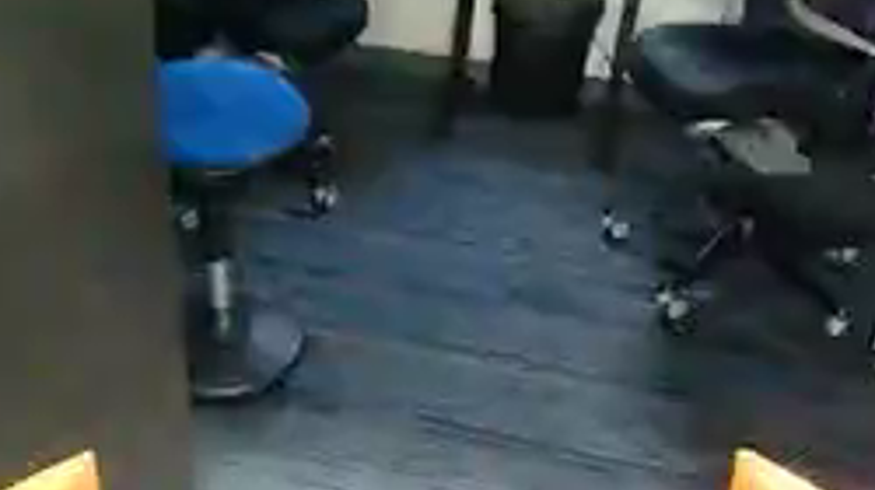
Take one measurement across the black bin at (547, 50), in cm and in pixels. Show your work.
True span ≈ 30.7 cm
Opposite edges: (496, 45), (586, 55)
Span in pixels = sqrt((586 - 496)^2 + (55 - 45)^2) = 91 px
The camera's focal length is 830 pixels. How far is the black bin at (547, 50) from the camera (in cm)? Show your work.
Distance from the camera = focal length * true span / span in pixels = 830 * 30.7 / 91 = 280.0 cm
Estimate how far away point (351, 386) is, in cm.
163.4
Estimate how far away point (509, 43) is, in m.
2.824
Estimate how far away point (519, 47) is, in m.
2.814
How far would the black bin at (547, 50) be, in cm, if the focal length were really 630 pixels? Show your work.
Distance from the camera = focal length * true span / span in pixels = 630 * 30.7 / 91 = 212.5 cm
